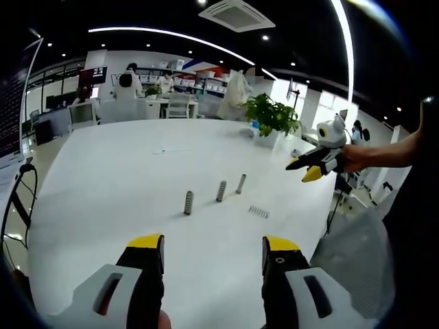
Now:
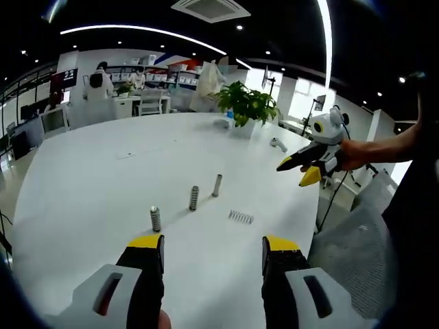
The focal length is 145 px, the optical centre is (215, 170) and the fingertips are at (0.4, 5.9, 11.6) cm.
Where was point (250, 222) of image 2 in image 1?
[266, 217]
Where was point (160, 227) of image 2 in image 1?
[191, 210]
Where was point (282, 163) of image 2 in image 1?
[290, 163]
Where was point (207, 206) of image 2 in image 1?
[231, 200]
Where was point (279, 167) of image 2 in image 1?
[288, 166]
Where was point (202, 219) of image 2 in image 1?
[225, 211]
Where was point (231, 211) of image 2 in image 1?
[251, 206]
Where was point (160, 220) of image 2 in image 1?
[192, 204]
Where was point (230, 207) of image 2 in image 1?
[251, 202]
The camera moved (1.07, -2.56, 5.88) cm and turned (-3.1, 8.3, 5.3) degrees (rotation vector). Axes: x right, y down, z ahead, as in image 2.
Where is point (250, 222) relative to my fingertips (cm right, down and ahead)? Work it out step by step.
Same point in image 1: (266, 217)
Lens distortion: small
With the camera's turn undone = (266, 217) rotated by (3.1, -8.3, -5.3) degrees = (246, 203)
Shift in y = 203 - 222 = -19 px
Pixels from centre = 203 - 170 = 33 px
Depth = (focal length · move down - pixels from centre · move ahead) / shift = (145 · (-2.56) - 33 · 5.88) / (-19) = (-371.2 - 194.04) / (-19) = -565.24 / (-19) = 29.7 cm
Right of the camera ≈ 7.6 cm
Down from the camera ≈ 11.3 cm
From the fingertips = (right, down, depth) - fingertips = (7.6, 11.3, 29.7) - (0.4, 5.9, 11.6) = (7.2, 5.4, 18.1) cm
Would closing now pinch that exact spot? no
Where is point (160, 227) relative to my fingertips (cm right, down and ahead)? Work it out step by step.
Same point in image 1: (191, 210)
Lens distortion: too large to triangulate
Depth ≈ 23.4 cm
Right of the camera ≈ -9.9 cm
Down from the camera ≈ 10.1 cm
From the fingertips = (right, down, depth) - fingertips = (-9.9, 10.1, 23.4) - (0.4, 5.9, 11.6) = (-10.3, 4.2, 11.8) cm
Would closing now pinch that exact spot? no
